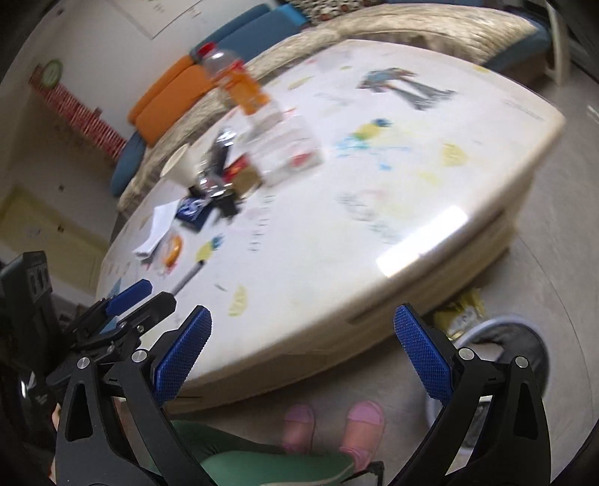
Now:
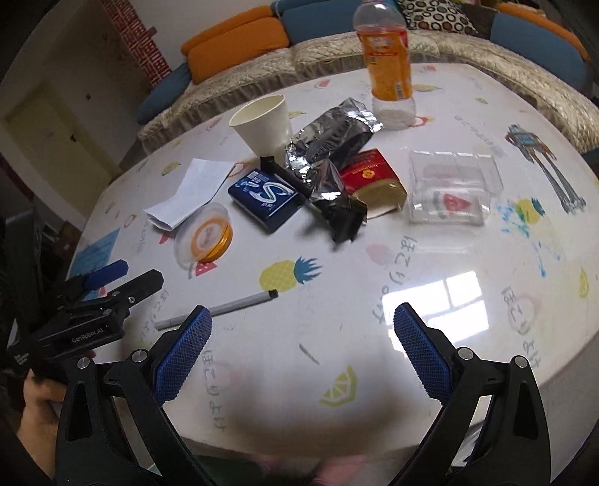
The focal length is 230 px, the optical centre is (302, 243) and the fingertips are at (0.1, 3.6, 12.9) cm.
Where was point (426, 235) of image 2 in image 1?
[281, 189]
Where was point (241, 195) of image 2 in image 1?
[181, 216]
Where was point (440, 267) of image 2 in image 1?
[289, 204]
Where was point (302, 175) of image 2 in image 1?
[205, 189]
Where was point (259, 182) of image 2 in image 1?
[189, 204]
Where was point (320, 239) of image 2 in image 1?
[222, 221]
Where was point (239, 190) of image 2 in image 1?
[180, 214]
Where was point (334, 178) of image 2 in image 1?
[218, 182]
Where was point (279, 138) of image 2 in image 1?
[192, 173]
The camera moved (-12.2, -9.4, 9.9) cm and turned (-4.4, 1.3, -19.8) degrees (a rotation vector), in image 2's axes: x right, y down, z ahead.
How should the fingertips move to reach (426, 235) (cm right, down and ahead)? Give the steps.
In image 1: (281, 189)
Lens distortion: too large to triangulate
Depth by eye ≈ 19.4 cm
Right of the camera ≈ 11.6 cm
Down from the camera ≈ -0.8 cm
Offset = (right, down, depth) − fingertips = (11.6, -0.8, 19.4) − (0.1, 3.6, 12.9) = (11.5, -4.4, 6.5) cm
Would closing now pinch that exact spot? no
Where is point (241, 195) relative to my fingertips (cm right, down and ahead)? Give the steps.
In image 1: (181, 216)
Lens distortion: too large to triangulate
Depth by eye ≈ 26.5 cm
Right of the camera ≈ -7.4 cm
Down from the camera ≈ -5.8 cm
Offset = (right, down, depth) − fingertips = (-7.4, -5.8, 26.5) − (0.1, 3.6, 12.9) = (-7.5, -9.4, 13.6) cm
Would closing now pinch that exact spot? no
